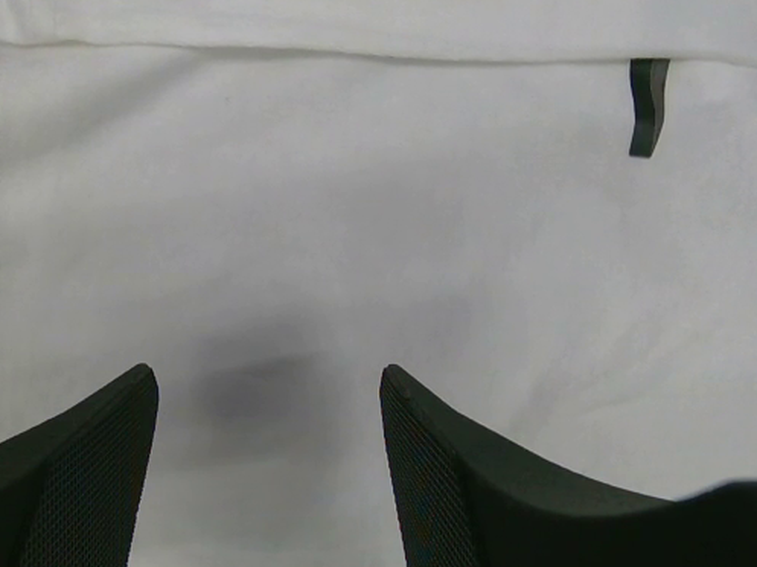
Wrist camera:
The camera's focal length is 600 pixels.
<question>Estimate how much forward motion is left before the fingertips draw even with the white cloth seen at (264, 221). Report lengths in m. Return JSON.</question>
<answer>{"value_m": 0.052}</answer>
